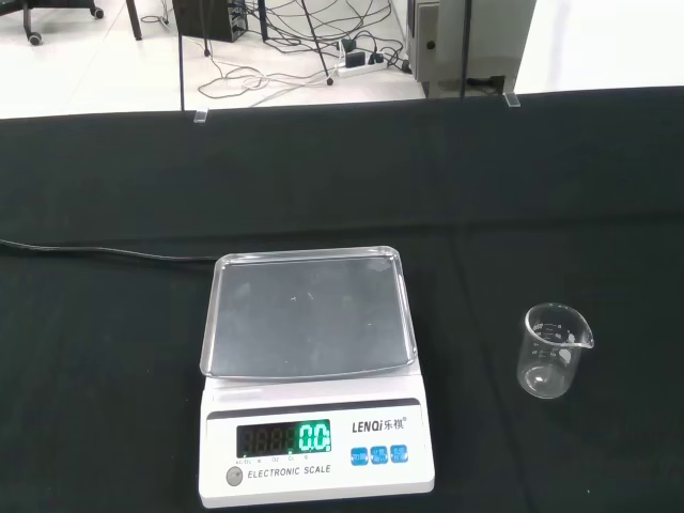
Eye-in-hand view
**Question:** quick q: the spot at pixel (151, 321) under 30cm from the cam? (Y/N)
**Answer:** N.

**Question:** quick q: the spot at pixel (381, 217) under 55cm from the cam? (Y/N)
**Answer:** N.

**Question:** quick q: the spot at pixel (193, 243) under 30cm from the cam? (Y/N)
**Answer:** N.

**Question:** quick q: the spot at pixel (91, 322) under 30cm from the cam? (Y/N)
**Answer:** N.

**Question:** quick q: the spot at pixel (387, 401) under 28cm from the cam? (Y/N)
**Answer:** N.

